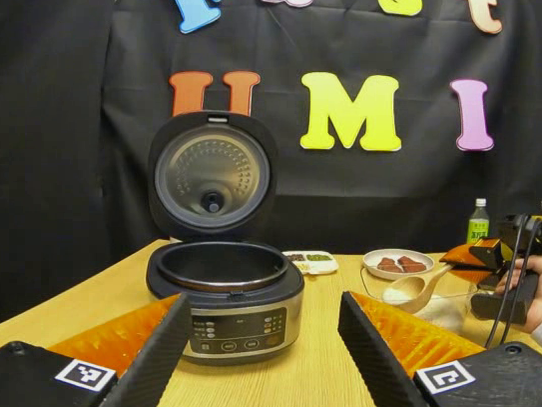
> How far from the camera would you say the spot at (x=51, y=64) is?
1. 707 mm
2. 3236 mm
3. 1512 mm
1
> How far from the camera would you say the spot at (x=294, y=95) is?
1. 944 mm
2. 443 mm
1
> How far from the camera would you say the spot at (x=55, y=222) is?
1. 834 mm
2. 419 mm
3. 591 mm
1
> How far from the camera would you say the spot at (x=186, y=189) is?
1. 536 mm
2. 250 mm
1
> How far from the camera would you say the spot at (x=403, y=113) is?
1. 931 mm
2. 644 mm
1
> How far from the camera would you say the spot at (x=443, y=191) is?
1. 1538 mm
2. 936 mm
2
> camera to the spot at (x=129, y=90) distance pls
1. 279 mm
2. 943 mm
3. 152 mm
4. 513 mm
2
